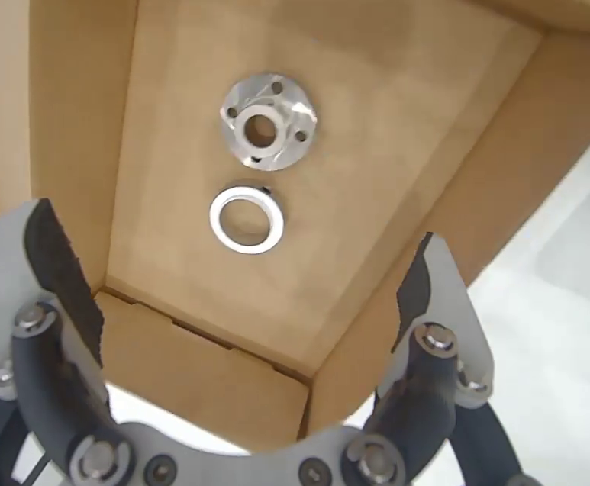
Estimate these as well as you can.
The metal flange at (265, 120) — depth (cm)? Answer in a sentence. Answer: Its depth is about 20.0 centimeters.
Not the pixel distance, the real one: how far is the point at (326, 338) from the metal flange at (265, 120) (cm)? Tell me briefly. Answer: Roughly 17.5 centimeters.
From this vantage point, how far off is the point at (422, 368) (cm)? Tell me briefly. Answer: Maybe 8.2 centimeters.
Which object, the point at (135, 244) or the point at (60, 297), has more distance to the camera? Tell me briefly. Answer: The point at (135, 244), by depth.
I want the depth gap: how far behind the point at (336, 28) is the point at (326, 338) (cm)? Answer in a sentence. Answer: Depth difference is 11.6 centimeters.
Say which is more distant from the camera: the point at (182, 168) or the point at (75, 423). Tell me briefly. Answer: The point at (182, 168), by depth.
